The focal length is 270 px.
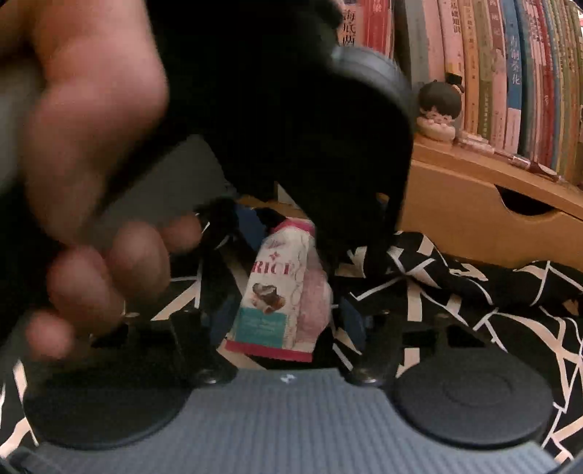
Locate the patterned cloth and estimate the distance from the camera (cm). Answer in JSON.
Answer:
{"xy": [456, 292], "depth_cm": 16.5}

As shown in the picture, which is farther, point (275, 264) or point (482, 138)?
point (482, 138)

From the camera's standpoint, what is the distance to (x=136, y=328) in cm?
7.1

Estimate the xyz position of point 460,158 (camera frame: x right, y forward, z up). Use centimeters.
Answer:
(12.5, 16.4, 5.4)

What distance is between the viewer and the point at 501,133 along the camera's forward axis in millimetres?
183

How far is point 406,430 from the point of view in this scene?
3.7cm

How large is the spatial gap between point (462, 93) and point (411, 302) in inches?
7.16

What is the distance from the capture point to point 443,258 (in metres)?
0.183

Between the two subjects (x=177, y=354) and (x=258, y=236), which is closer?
(x=177, y=354)

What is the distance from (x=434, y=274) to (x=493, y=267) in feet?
0.241

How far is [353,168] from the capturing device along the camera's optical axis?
0.080 meters

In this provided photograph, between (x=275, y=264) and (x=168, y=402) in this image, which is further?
(x=275, y=264)

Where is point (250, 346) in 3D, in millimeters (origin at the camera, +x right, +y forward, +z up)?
(-19, 126, -57)

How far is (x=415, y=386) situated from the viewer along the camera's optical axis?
0.157 ft

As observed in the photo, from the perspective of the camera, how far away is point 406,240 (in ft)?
0.621

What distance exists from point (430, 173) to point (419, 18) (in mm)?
131

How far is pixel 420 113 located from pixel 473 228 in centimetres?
9.8

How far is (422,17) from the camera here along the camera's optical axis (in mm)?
146
